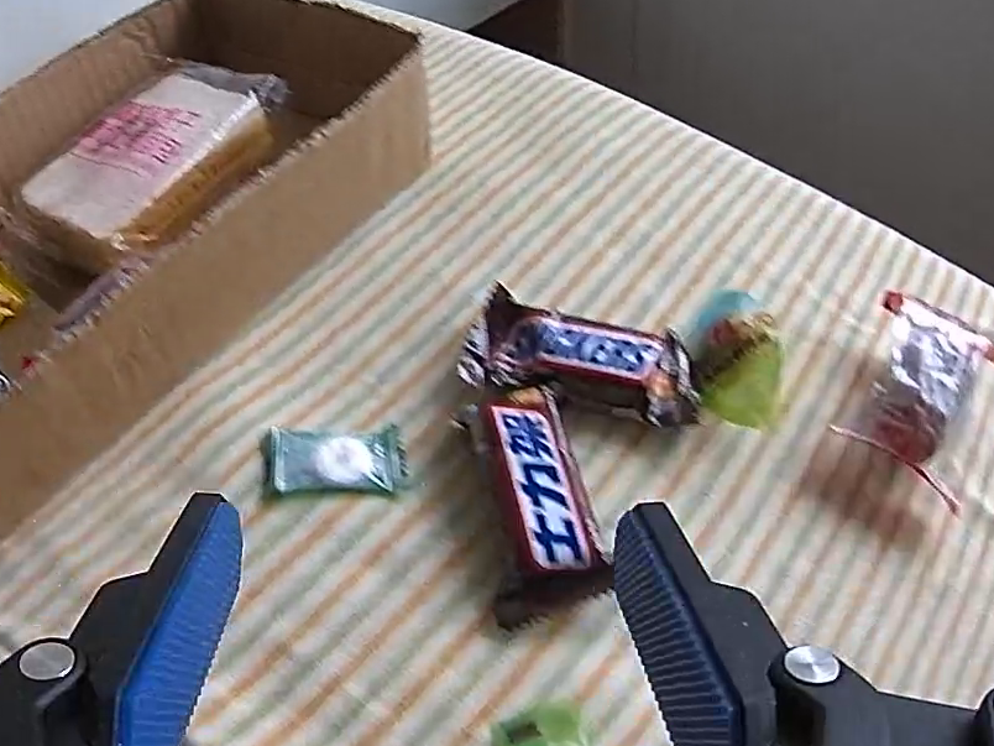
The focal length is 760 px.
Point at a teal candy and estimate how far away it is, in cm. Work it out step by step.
Location: (336, 460)
Endpoints: (264, 462), (406, 460)
Size in the image = √((406 - 264)² + (462 - 460)²) = 142 px
True size ≈ 4.7 cm
Depth = focal length · true size / size in the image = 760 · 4.7 / 142 = 25.2 cm
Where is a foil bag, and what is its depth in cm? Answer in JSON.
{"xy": [922, 392], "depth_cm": 21.5}
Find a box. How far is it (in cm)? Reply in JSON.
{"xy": [219, 281], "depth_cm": 26.0}
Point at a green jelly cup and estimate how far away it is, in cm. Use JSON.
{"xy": [743, 361], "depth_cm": 24.3}
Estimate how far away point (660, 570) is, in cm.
9.3
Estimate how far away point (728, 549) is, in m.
0.220
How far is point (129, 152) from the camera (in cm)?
31.2
